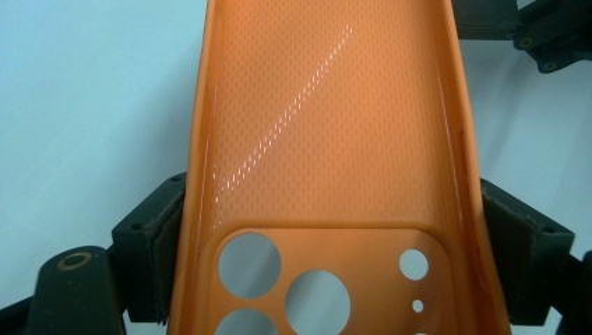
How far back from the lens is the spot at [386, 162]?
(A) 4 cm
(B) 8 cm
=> (B) 8 cm
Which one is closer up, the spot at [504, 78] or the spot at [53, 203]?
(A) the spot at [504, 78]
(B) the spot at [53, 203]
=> (B) the spot at [53, 203]
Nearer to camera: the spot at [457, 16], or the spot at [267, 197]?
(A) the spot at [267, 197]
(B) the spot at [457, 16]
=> (A) the spot at [267, 197]
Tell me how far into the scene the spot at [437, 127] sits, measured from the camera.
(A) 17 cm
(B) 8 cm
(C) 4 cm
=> (B) 8 cm
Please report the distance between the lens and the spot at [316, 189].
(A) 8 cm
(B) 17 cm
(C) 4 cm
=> (A) 8 cm
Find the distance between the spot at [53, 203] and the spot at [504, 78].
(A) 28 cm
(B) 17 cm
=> (A) 28 cm
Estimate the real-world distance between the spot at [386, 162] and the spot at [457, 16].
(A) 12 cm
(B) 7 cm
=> (A) 12 cm
